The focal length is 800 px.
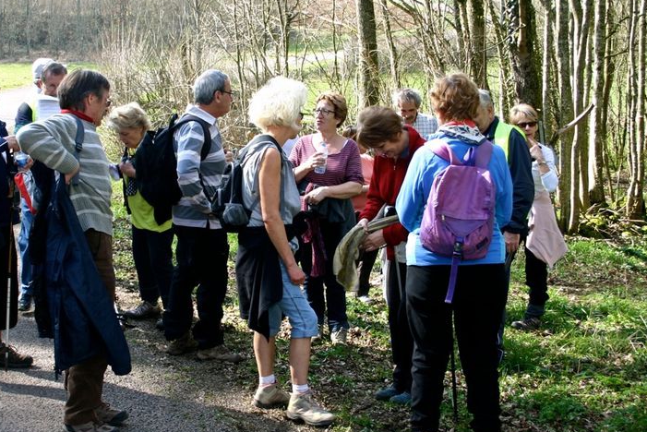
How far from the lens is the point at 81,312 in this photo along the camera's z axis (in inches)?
160

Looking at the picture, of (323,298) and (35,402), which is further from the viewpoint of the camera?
(323,298)

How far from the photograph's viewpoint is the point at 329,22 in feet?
34.7

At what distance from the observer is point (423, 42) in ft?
31.2

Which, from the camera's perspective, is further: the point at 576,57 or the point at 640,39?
the point at 640,39

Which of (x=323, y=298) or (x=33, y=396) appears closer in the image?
(x=33, y=396)

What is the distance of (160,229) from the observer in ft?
20.5

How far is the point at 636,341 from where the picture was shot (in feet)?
20.7

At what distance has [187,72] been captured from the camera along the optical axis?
13480 millimetres

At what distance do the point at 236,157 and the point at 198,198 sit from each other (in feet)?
1.48

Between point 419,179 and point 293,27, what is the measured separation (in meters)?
6.98

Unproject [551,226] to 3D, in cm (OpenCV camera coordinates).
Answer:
(183, 9, 663)

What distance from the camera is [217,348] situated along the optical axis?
18.6 feet

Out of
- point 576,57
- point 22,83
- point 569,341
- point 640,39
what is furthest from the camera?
point 22,83

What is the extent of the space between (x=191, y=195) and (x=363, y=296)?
2.51m

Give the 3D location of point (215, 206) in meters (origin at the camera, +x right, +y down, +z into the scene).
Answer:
(-0.67, -0.06, 4.93)

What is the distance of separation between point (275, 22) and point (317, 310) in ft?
18.2

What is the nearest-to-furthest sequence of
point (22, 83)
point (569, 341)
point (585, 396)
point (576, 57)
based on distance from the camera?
1. point (585, 396)
2. point (569, 341)
3. point (576, 57)
4. point (22, 83)

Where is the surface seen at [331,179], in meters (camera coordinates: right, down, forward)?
(0.06, -0.27, 6.05)

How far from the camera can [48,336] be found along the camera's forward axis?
4272 millimetres

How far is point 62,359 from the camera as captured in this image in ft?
13.2

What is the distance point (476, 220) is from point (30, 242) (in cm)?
228

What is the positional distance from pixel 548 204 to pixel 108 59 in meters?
11.9
